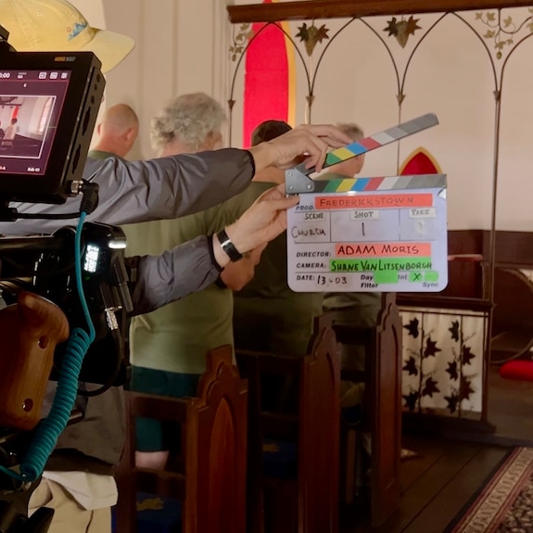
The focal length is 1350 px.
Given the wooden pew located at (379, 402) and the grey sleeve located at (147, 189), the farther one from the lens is the wooden pew.
